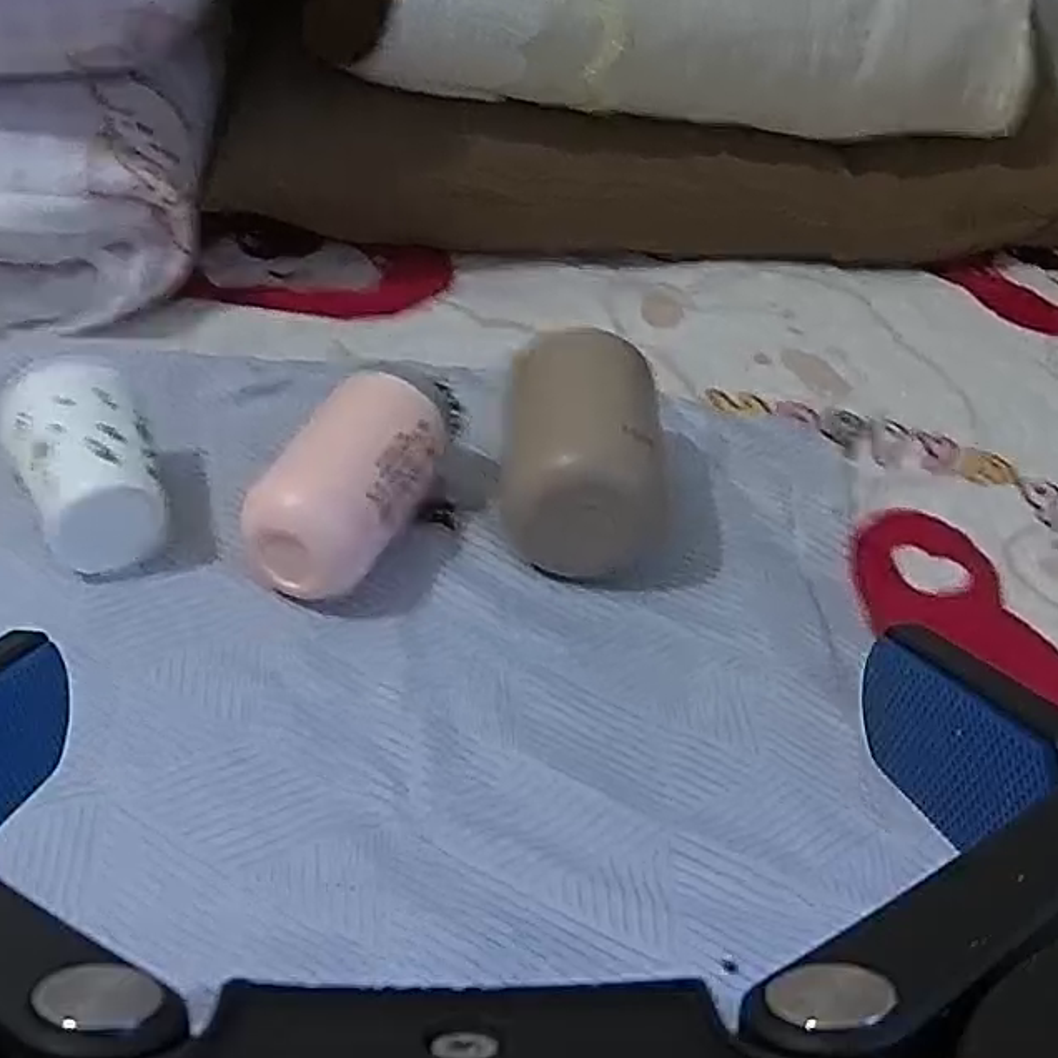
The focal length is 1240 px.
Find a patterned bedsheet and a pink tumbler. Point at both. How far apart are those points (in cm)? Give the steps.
Patterned bedsheet: pixel (1055, 508), depth ≈ 67.5 cm
Pink tumbler: pixel (353, 478), depth ≈ 52.2 cm
Gap in the image plane ≈ 40.1 cm
Depth gap = 67.5 − 52.2 = 15.3 cm
Distance = √(gap in the image plane² + depth gap²) = √(40.1² + 15.3²) = 42.9 cm
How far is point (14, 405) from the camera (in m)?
0.537
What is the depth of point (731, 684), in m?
0.514
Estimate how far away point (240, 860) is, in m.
0.419
